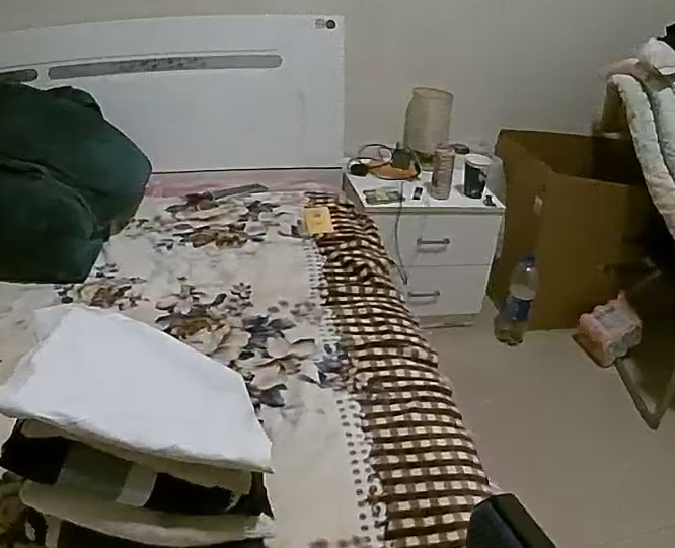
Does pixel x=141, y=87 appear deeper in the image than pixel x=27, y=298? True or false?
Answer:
true
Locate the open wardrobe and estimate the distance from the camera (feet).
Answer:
The camera can't see the open wardrobe from here.
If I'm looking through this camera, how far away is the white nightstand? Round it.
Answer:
It's roughly 6 ft from the lens.
